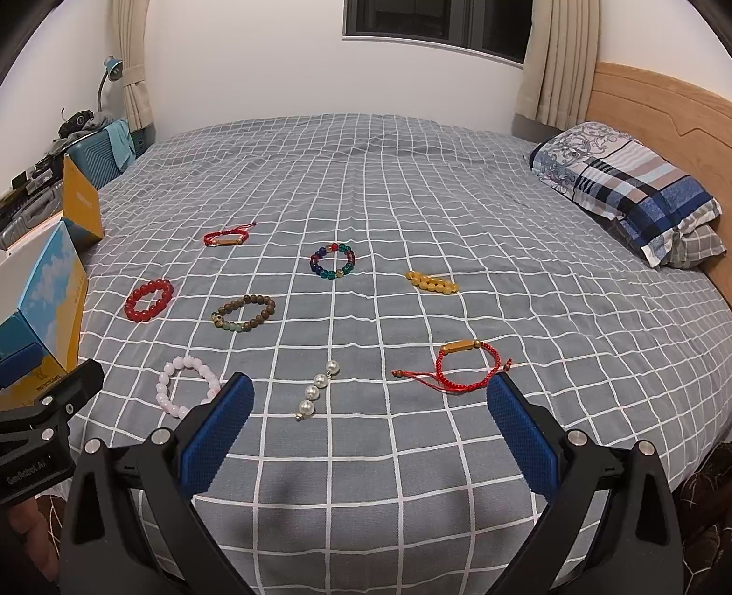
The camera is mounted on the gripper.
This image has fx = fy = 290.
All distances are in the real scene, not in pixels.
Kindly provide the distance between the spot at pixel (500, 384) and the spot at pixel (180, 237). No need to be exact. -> 0.50 meters.
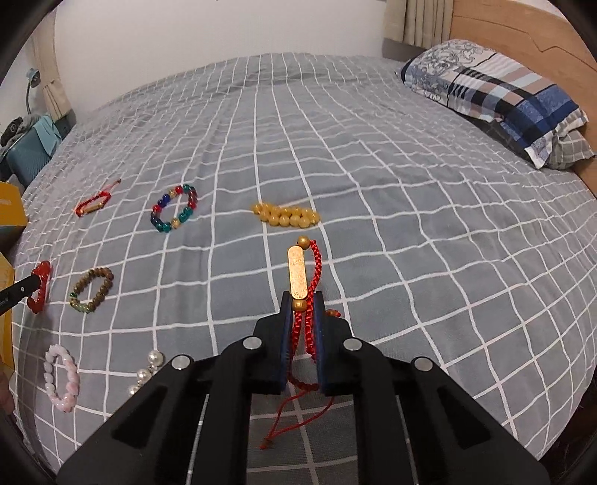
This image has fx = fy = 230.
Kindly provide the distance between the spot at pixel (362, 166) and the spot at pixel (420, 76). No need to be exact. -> 0.65 meters.
